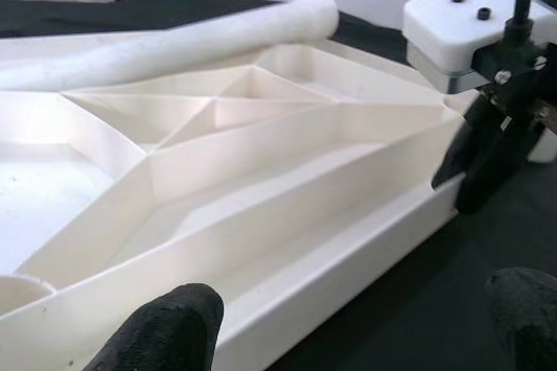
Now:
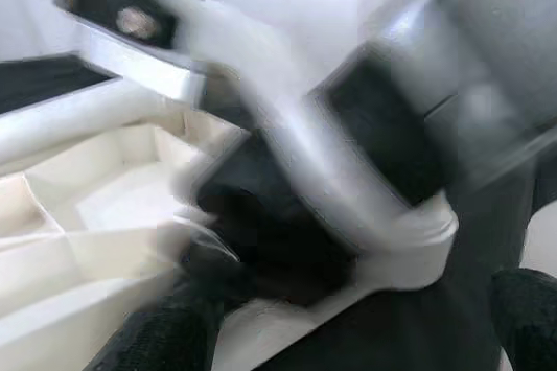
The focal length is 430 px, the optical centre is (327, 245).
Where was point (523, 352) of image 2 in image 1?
on the gripper
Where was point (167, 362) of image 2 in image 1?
on the gripper
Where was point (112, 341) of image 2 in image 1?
on the gripper
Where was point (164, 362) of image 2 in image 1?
on the gripper
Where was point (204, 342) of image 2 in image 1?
on the gripper
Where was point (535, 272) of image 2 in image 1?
on the gripper
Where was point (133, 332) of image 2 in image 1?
on the gripper
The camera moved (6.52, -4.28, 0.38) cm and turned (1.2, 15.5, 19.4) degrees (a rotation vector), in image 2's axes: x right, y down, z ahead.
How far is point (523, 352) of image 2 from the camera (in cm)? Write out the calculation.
Match in image 1: it moves with the camera, so can't triangulate
Depth by eye ≈ 8.3 cm
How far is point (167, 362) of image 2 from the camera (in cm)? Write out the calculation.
Match in image 1: it moves with the camera, so can't triangulate
Depth by eye ≈ 7.2 cm
